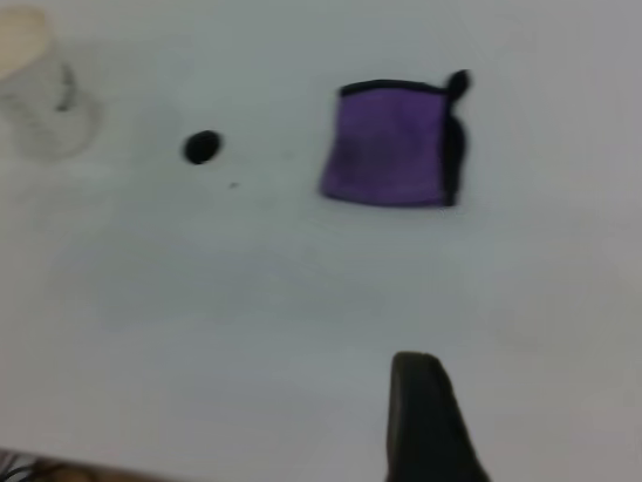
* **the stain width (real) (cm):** 2.8
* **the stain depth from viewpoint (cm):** 45.6
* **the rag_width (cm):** 7.6
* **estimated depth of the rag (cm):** 41.9
